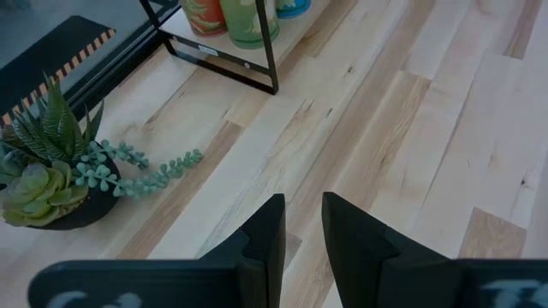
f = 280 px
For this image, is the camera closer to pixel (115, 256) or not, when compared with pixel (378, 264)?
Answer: no
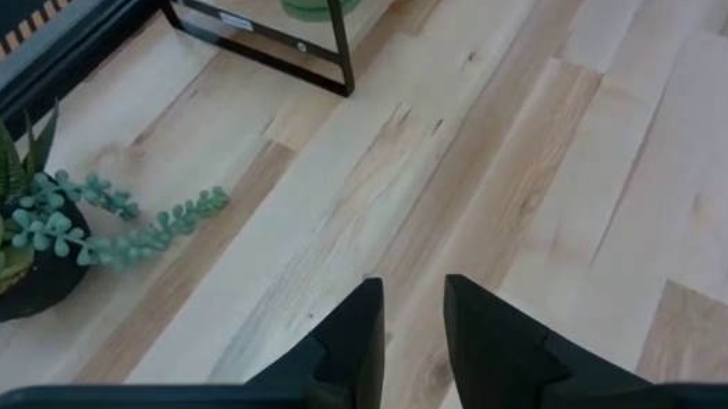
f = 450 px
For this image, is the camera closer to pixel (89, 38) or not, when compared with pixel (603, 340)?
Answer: no
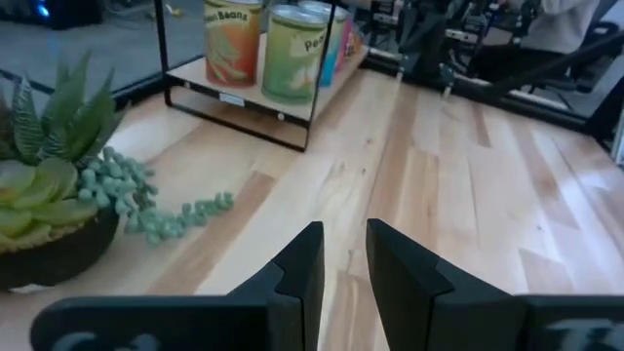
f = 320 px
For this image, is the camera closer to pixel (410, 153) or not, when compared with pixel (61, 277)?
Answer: no
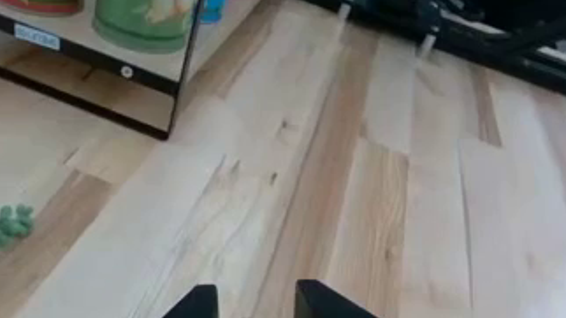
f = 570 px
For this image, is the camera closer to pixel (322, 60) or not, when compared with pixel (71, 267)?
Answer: no
